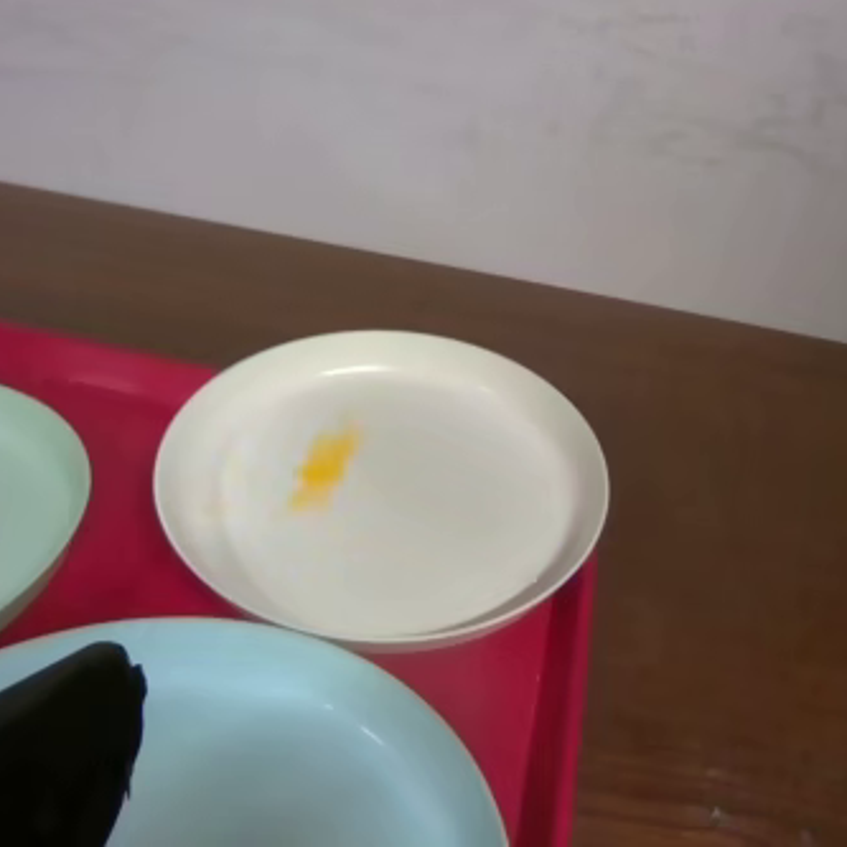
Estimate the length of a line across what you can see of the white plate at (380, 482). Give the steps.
Actual size: about 18.5 cm
Opposite edges: (156, 489), (606, 489)
Size in the image = 606 - 156 = 450 px
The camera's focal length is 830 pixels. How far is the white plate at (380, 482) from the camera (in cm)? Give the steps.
Distance from the camera = focal length * actual size / size in the image = 830 * 18.5 / 450 = 34.1 cm
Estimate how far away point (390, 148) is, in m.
0.586
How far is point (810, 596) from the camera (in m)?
0.369
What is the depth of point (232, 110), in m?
0.582
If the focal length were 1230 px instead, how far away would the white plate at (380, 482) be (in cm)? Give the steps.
Distance from the camera = focal length * actual size / size in the image = 1230 * 18.5 / 450 = 50.6 cm
